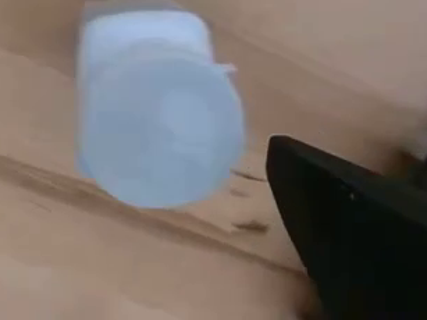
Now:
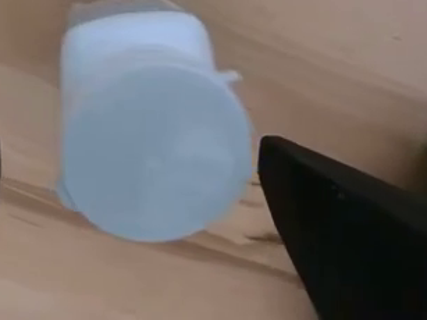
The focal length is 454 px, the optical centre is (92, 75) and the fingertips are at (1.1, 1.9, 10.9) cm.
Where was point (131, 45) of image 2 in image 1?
[143, 38]
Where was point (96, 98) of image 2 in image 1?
[111, 84]
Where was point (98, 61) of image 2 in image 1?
[113, 51]
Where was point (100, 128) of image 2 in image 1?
[116, 109]
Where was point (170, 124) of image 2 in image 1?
[175, 107]
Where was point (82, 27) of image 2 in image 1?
[98, 21]
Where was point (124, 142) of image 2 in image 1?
[136, 122]
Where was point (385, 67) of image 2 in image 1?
[365, 73]
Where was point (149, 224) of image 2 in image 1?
[156, 192]
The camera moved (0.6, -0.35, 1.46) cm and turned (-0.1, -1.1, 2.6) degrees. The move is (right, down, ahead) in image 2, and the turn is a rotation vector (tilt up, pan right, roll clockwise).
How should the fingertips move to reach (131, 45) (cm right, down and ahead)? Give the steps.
Match in image 1: (143, 38)
Lens distortion: small
With the camera's turn undone = (143, 38) rotated by (0.1, 1.1, -2.6) degrees = (150, 35)
Shift in x = 150 - 131 = 19 px
Pixels from centre = 150 - 92 = 58 px
Depth = (focal length * move right - pixels from centre * move ahead) / shift = (454 * 0.6 - 58 * 1.46) / 19 = (272.4 - 84.68) / 19 = 187.72 / 19 = 9.9 cm
Right of the camera = (x - centre x) * depth / focal length = (131 - 92) * 9.9 / 454 = 0.9 cm
Down from the camera = (y - centre y) * depth / focal length = (45 - 75) * 9.9 / 454 = -0.7 cm
Offset = (right, down, depth) - fingertips = (0.9, -0.7, 9.9) - (1.1, 1.9, 10.9) = (-0.2, -2.6, -1.0) cm
Would closing now pinch that exact spot? no
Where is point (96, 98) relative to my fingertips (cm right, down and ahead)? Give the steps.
Match in image 1: (111, 84)
Lens distortion: small
With the camera's turn undone = (111, 84) rotated by (0.1, 1.1, -2.6) degrees = (120, 82)
Shift in x = 120 - 96 = 24 px
Pixels from centre = 120 - 92 = 28 px
Depth = (focal length * move right - pixels from centre * move ahead) / shift = (454 * 0.6 - 28 * 1.46) / 24 = (272.4 - 40.88) / 24 = 231.52 / 24 = 9.6 cm
Right of the camera = (x - centre x) * depth / focal length = (96 - 92) * 9.6 / 454 = 0.1 cm
Down from the camera = (y - centre y) * depth / focal length = (98 - 75) * 9.6 / 454 = 0.5 cm
Offset = (right, down, depth) - fingertips = (0.1, 0.5, 9.6) - (1.1, 1.9, 10.9) = (-1.0, -1.4, -1.3) cm
Would closing now pinch that exact spot? maybe
